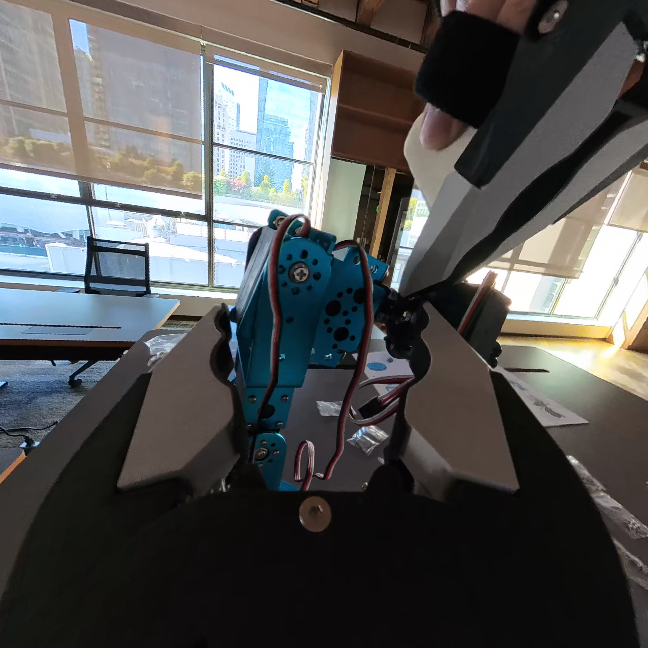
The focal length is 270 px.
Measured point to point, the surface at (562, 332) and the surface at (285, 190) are 5.2 m apart.
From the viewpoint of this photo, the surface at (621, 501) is 0.4 m away.
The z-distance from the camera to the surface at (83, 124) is 2.7 m.
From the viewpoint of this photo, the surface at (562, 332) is 4.8 m away.
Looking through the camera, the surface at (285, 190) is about 3.3 m away.
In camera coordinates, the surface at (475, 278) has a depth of 4.3 m.
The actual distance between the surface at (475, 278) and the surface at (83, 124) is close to 5.2 m.
